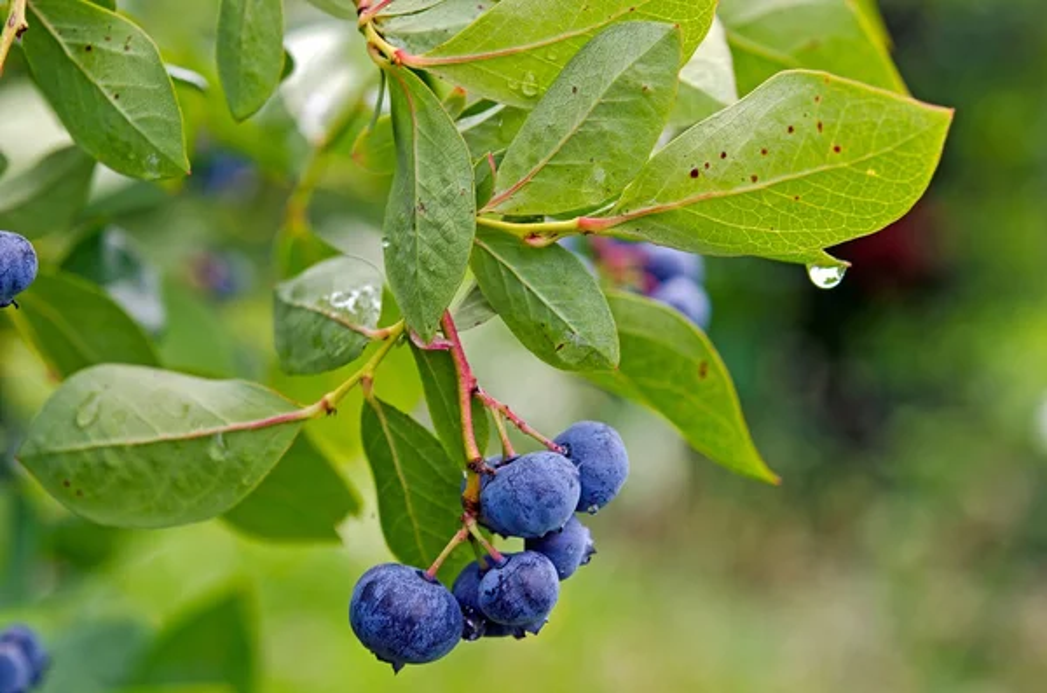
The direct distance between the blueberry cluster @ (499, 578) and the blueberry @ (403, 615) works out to 1.4 centimetres.
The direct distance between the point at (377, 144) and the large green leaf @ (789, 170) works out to 7.3 centimetres.
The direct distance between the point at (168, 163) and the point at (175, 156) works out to 0.2 centimetres.
